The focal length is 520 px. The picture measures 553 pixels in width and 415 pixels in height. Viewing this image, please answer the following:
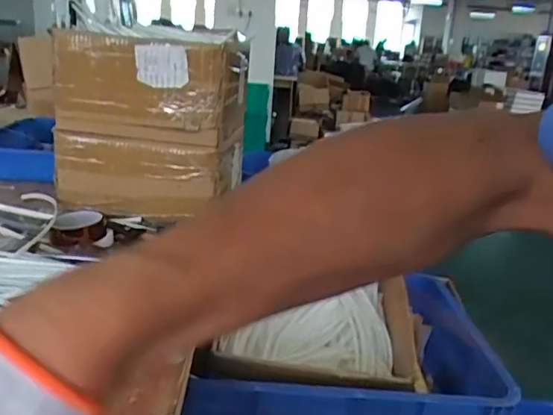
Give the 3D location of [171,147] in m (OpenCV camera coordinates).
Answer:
(-0.208, -0.119, 1.040)

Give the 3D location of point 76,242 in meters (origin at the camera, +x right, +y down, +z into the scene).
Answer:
(-0.345, 0.060, 0.904)

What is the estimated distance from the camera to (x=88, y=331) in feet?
0.522

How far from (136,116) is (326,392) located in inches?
24.91

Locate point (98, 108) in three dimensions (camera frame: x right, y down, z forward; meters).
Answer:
(-0.354, -0.197, 1.044)

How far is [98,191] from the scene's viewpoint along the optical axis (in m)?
1.077

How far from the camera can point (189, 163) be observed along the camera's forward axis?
3.431 feet

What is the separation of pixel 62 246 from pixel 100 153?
0.233 m

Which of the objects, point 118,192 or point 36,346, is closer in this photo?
point 36,346

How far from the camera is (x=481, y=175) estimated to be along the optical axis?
0.241 metres

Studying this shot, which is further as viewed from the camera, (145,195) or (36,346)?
(145,195)

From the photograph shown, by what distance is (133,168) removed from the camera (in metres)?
1.057

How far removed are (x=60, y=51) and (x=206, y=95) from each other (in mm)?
294

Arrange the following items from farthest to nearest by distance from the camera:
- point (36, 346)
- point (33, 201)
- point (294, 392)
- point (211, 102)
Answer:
1. point (33, 201)
2. point (211, 102)
3. point (294, 392)
4. point (36, 346)

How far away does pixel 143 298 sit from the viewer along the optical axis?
0.171 meters

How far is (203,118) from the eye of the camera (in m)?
1.015

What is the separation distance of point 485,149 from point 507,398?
0.627 metres

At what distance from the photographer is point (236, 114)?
124.8 cm

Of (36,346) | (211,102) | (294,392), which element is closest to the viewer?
(36,346)

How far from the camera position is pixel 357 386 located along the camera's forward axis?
750mm

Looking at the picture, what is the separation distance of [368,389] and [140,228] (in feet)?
1.749

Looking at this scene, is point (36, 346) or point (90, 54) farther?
point (90, 54)

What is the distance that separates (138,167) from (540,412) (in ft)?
4.340
